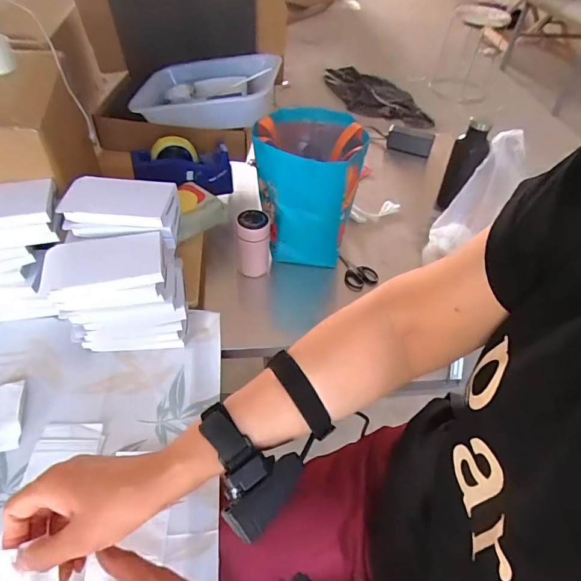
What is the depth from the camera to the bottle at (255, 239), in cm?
83.0
